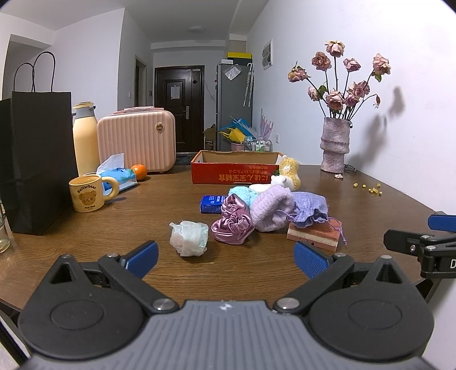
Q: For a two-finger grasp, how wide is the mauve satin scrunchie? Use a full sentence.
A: A gripper closing on the mauve satin scrunchie needs an opening of about 7.1 cm.
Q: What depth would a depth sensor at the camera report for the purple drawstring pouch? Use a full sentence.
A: The purple drawstring pouch has a depth from the camera of 35.8 cm.
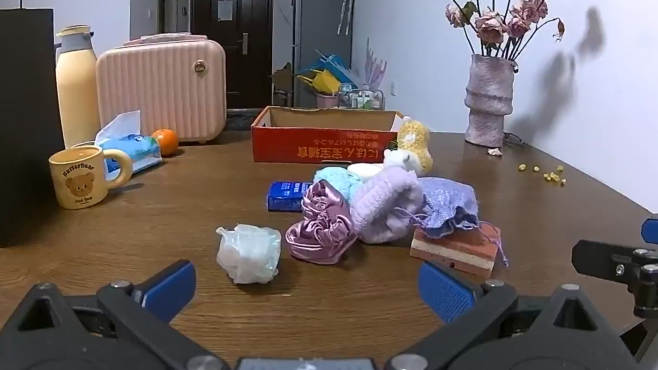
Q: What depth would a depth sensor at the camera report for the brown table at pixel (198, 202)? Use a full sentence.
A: The brown table has a depth from the camera of 50.9 cm.
